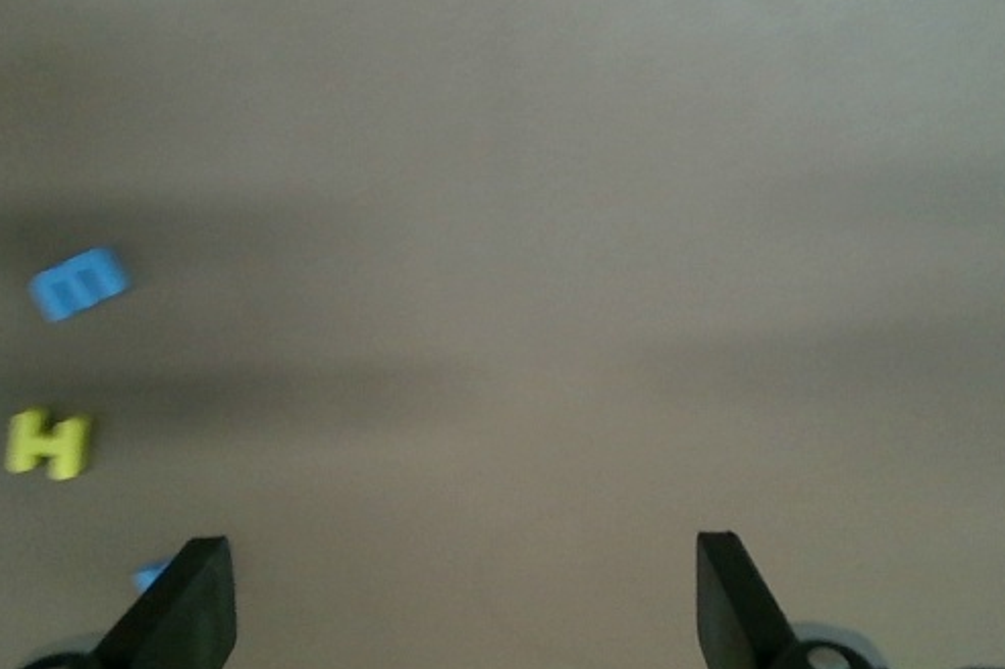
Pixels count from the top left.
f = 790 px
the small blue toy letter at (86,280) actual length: 44 mm
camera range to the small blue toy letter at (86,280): 365 mm
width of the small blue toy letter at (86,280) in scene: 24 mm
